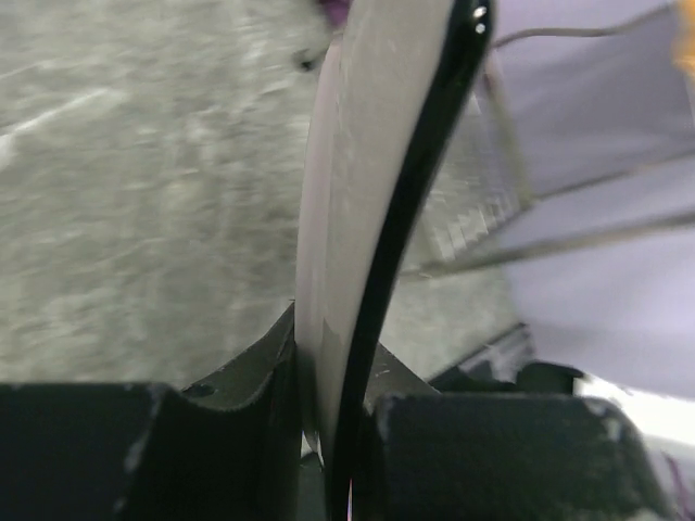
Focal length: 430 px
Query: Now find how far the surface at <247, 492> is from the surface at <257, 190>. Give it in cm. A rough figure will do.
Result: About 34 centimeters.
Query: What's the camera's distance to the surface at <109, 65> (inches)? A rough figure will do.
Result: Close to 12 inches.
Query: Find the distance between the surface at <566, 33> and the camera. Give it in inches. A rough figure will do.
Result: It's 25 inches away.
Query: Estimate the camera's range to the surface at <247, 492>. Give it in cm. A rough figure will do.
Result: It's 7 centimeters away.
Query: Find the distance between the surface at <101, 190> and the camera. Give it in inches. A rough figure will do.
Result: 11 inches, roughly.
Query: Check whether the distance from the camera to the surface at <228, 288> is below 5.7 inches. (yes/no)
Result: no
